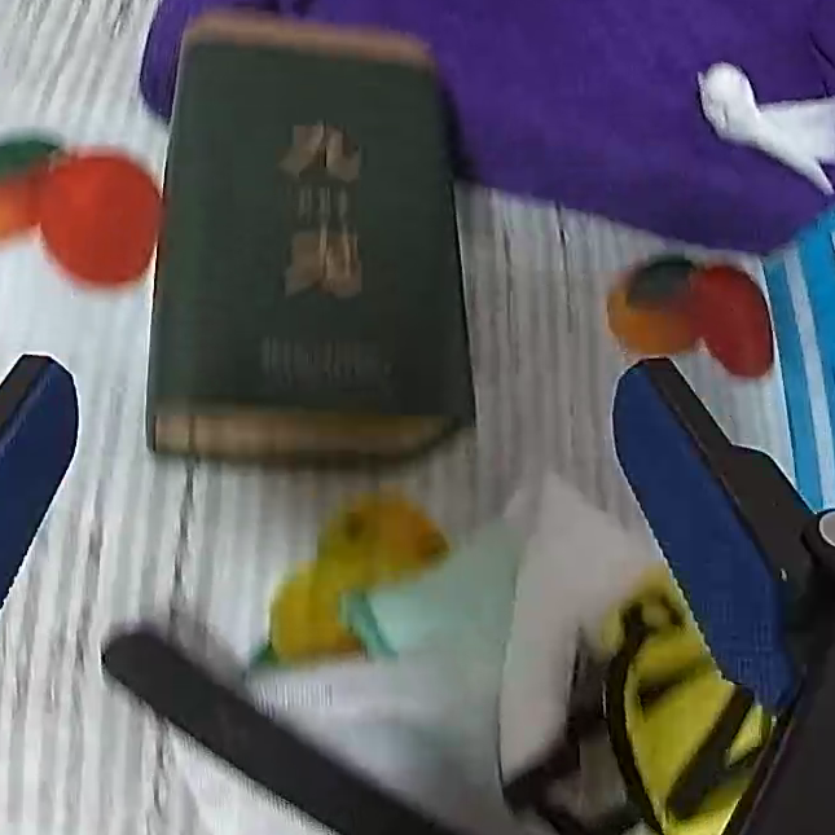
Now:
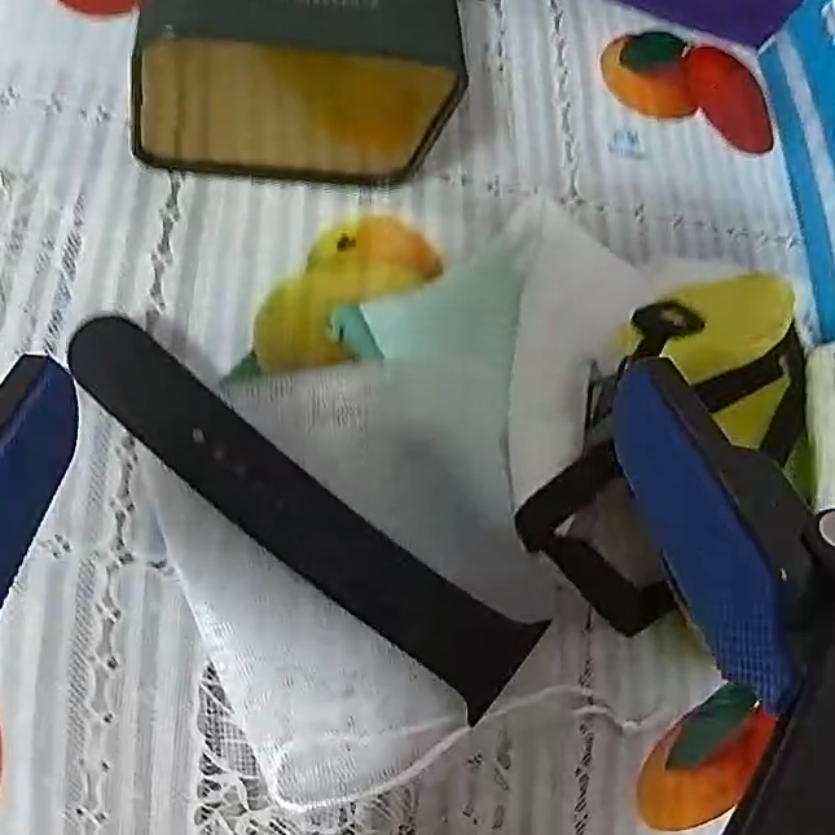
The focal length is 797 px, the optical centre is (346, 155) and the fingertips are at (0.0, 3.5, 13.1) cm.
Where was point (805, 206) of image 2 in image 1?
[799, 434]
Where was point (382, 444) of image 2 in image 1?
[387, 724]
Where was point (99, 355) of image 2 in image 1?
[128, 655]
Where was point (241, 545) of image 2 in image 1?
[263, 804]
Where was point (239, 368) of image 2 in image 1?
[257, 658]
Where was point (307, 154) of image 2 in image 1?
[317, 443]
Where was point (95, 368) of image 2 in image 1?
[125, 665]
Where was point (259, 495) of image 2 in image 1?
[276, 757]
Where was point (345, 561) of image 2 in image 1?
[353, 819]
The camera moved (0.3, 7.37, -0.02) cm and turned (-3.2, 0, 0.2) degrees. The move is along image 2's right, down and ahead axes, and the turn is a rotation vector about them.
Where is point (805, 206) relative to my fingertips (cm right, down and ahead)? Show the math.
Same point in image 1: (799, 434)
Lens distortion: too large to triangulate
Depth by eye ≈ 26.7 cm
Right of the camera ≈ 17.5 cm
Down from the camera ≈ 1.9 cm
From the fingertips = (right, down, depth) - fingertips = (17.5, 1.9, 26.7) - (0.0, 3.5, 13.1) = (17.5, -1.6, 13.6) cm
If I closed now, would that point be between the fingertips? no
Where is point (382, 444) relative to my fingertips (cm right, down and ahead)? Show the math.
Same point in image 1: (387, 724)
Lens distortion: too large to triangulate
Depth by eye ≈ 18.3 cm
Right of the camera ≈ 0.9 cm
Down from the camera ≈ 7.0 cm
From the fingertips = (right, down, depth) - fingertips = (0.9, 7.0, 18.3) - (0.0, 3.5, 13.1) = (0.9, 3.5, 5.2) cm
If I closed now, would that point be between the fingertips? no
